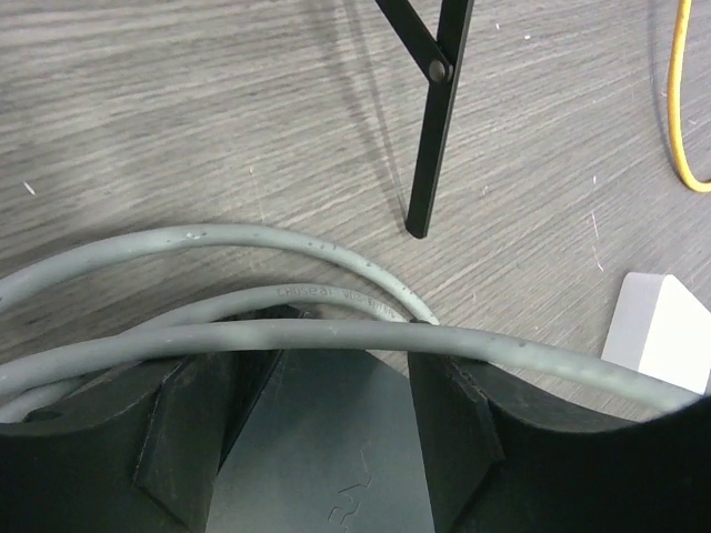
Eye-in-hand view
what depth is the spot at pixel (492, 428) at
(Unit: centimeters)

7.3 cm

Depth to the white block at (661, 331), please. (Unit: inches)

11.3 in

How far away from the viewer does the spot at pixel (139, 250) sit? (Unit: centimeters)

12.9 cm

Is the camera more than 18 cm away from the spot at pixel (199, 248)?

No

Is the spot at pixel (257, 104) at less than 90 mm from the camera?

No

